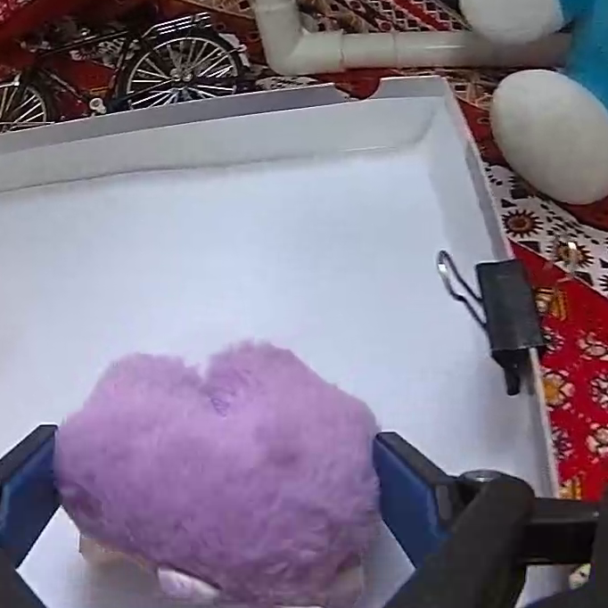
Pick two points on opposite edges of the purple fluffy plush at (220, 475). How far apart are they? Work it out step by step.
Physical size ≈ 6.3 cm
Edges: (54, 466), (379, 484)
Size in the image = √((379 - 54)² + (484 - 466)²) = 325 px
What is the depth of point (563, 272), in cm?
20.8
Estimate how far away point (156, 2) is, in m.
0.37
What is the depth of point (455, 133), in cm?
23.9
